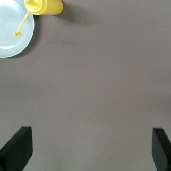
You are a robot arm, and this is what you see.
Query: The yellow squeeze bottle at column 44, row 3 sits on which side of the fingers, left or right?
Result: left
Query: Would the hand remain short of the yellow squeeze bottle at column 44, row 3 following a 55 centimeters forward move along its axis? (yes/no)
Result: no
